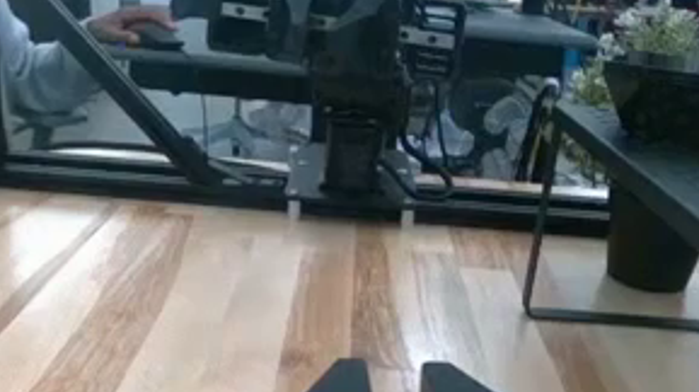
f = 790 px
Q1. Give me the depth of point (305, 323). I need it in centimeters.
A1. Approximately 52.0cm

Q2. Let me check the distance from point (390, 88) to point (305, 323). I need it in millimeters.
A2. Approximately 264mm

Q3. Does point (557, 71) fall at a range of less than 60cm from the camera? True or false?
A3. False

